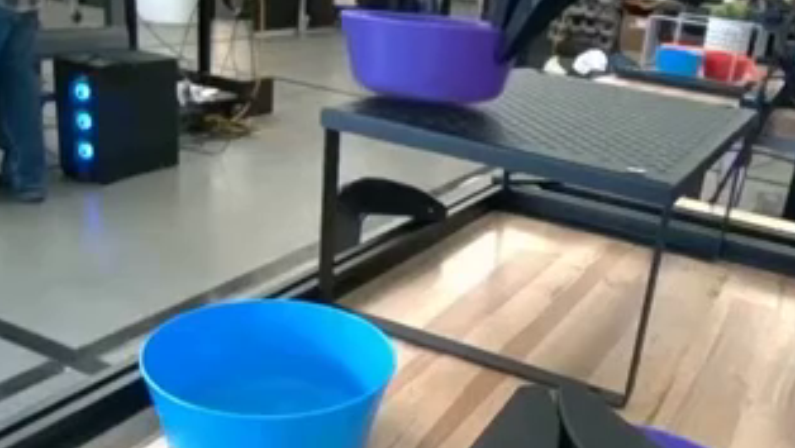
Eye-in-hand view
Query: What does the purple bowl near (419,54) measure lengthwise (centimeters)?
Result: 9.4 cm
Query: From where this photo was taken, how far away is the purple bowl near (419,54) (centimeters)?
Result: 47.3 cm
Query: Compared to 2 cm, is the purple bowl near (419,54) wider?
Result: Yep
